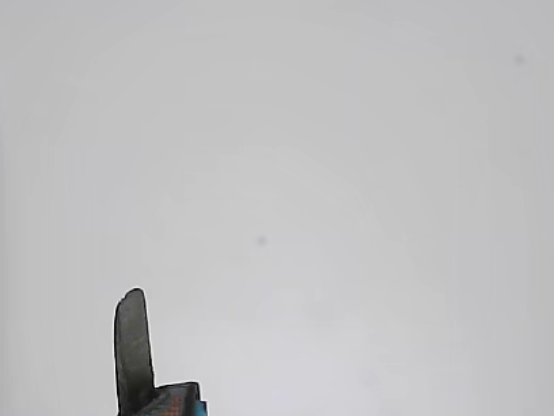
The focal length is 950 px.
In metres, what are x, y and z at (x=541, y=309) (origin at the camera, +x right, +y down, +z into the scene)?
(0.086, 0.033, 0.295)

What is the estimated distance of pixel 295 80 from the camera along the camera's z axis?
1.110 feet

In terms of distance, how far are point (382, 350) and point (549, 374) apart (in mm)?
55

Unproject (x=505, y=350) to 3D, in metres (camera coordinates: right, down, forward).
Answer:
(0.073, 0.045, 0.290)

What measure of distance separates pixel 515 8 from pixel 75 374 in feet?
0.704

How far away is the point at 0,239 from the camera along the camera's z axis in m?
0.314

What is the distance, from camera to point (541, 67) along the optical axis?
1.110 ft

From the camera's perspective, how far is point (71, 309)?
0.990 feet

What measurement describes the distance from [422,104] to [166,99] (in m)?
0.092

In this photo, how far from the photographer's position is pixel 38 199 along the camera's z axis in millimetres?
320

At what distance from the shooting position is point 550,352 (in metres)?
0.288

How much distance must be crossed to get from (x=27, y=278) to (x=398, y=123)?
0.139 m

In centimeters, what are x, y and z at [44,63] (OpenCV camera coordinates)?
(-8.9, -5.6, 34.6)

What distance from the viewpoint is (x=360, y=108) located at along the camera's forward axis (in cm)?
33.2

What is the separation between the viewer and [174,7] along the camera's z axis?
14.02 inches

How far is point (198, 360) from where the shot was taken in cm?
29.3

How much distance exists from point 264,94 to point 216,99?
1.7 centimetres

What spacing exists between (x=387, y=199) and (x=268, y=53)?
7.3cm
